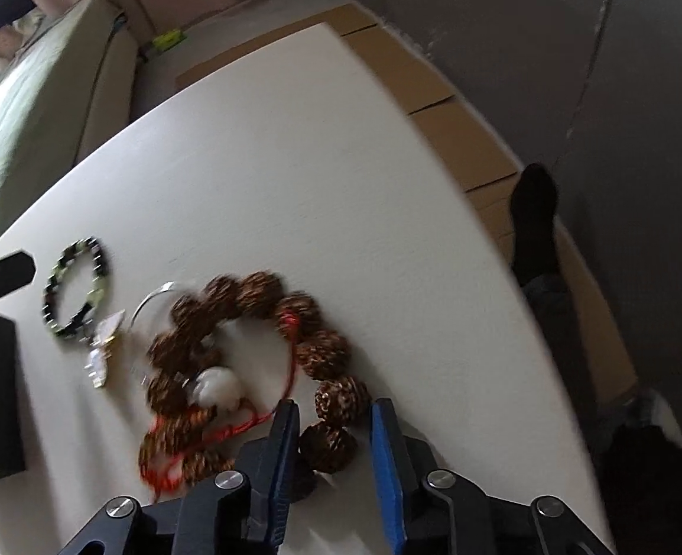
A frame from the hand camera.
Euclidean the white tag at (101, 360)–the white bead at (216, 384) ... 83 millimetres
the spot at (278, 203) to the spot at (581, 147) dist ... 497 millimetres
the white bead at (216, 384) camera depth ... 125 millimetres
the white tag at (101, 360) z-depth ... 155 millimetres
